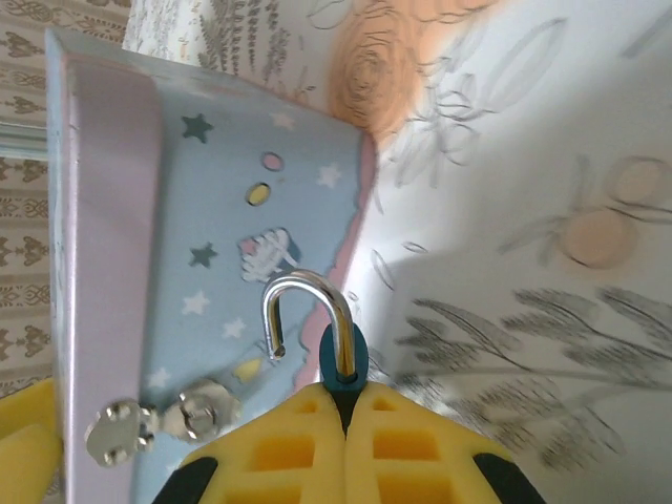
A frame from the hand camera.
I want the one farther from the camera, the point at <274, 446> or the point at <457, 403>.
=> the point at <457, 403>
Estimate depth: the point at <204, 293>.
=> approx. 9.8 cm
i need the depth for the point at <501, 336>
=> approx. 8.7 cm
